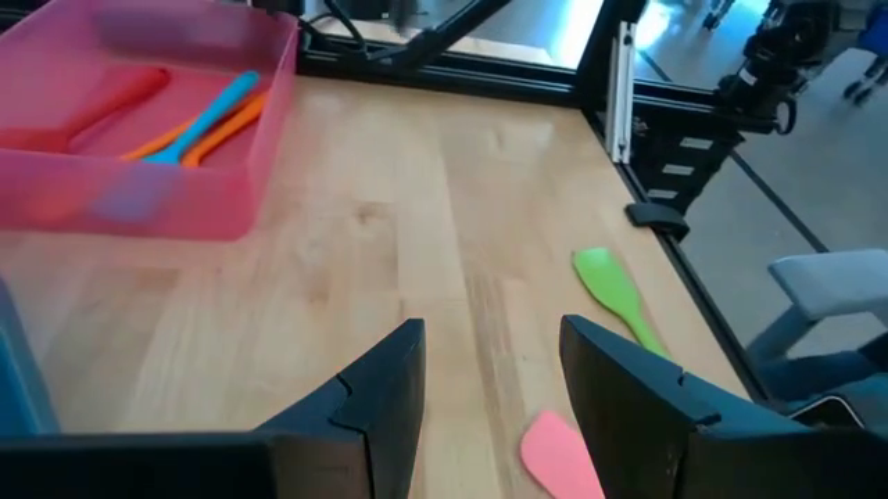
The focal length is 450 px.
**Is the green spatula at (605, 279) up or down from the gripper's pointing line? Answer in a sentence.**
To aim directly at the green spatula at (605, 279), the end effector must shift, in its own frame, down.

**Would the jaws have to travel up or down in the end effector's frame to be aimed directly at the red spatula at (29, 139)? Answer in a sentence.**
For pointing at the red spatula at (29, 139), the required vertical shift in the gripper's frame is up.

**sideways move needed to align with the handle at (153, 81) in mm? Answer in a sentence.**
The lateral move that lines the hand up with the handle at (153, 81) is 281mm to the left.

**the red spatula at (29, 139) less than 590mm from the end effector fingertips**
yep

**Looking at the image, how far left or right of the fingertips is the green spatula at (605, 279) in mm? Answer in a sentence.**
In the left-right direction, the green spatula at (605, 279) is displaced from the claw by 111mm to the right.

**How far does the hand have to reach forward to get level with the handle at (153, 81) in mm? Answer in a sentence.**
The along-axis distance from the fingertips to the handle at (153, 81) works out to 340mm.

